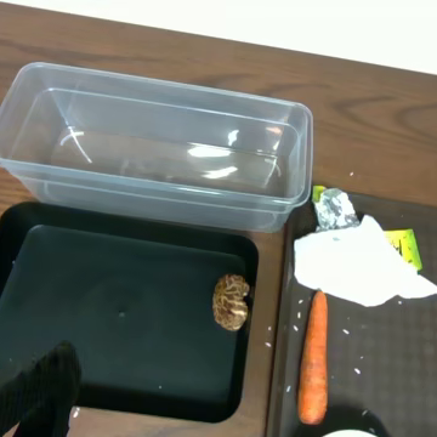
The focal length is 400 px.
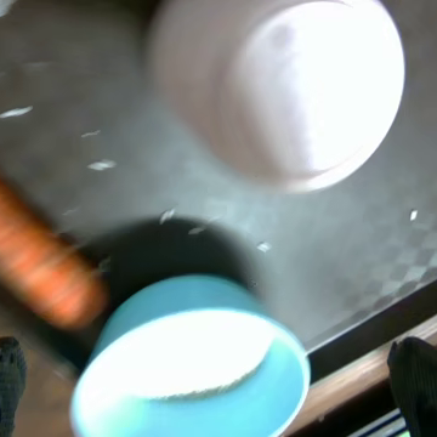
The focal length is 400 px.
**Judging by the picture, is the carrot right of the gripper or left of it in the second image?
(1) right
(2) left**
2

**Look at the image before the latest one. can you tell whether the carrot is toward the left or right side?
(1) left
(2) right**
2

